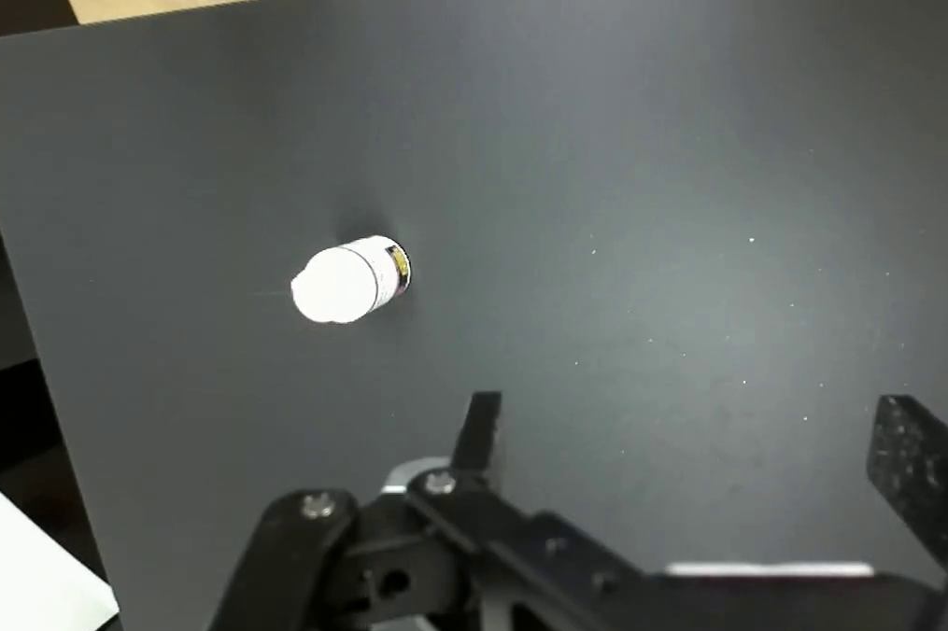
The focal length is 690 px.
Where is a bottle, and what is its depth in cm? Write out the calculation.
Location: (353, 279)
Opposite edges: (332, 247), (369, 312)
Apparent span = √((369 - 332)² + (312 - 247)²) = 75 px
Physical span ≈ 5.6 cm
Distance from the camera = focal length × physical span / apparent span = 690 × 5.6 / 75 = 51.5 cm
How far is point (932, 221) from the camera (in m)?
0.494
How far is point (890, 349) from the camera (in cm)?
52.6
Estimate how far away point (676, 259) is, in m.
0.537
